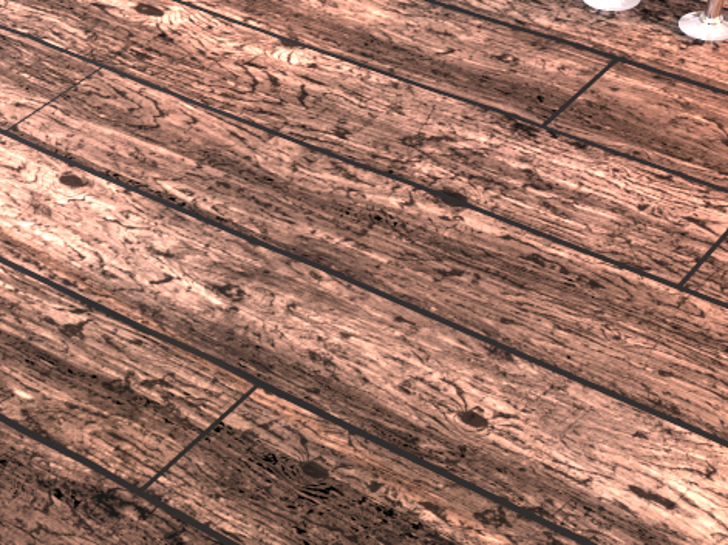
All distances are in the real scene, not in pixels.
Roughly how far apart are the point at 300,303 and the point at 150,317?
0.18 meters

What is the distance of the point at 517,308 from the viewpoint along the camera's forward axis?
1.66 m

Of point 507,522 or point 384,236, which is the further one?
point 384,236

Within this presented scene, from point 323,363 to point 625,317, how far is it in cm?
36

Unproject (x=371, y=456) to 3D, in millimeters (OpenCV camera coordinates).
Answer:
(9, 197, 1470)

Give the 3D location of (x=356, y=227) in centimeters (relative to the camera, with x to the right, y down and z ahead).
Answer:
(-1, -6, 177)

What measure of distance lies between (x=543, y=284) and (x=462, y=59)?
1.67 ft

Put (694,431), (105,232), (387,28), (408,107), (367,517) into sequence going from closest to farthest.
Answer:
(367,517) < (694,431) < (105,232) < (408,107) < (387,28)

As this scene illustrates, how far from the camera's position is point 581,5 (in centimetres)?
219

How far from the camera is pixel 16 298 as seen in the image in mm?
1650

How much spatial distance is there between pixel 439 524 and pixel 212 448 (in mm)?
260

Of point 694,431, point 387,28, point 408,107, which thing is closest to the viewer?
point 694,431

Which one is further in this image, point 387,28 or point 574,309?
point 387,28

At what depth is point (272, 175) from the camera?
72.9 inches

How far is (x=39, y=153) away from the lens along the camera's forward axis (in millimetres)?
1882

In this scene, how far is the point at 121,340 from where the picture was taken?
1598mm

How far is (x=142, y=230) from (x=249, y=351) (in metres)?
0.27

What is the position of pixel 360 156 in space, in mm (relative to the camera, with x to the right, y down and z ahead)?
(-6, -154, 1887)

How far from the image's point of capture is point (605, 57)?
6.83 feet

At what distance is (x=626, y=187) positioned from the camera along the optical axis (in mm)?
1841

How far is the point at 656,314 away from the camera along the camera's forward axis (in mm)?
1653

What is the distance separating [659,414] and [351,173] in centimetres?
55
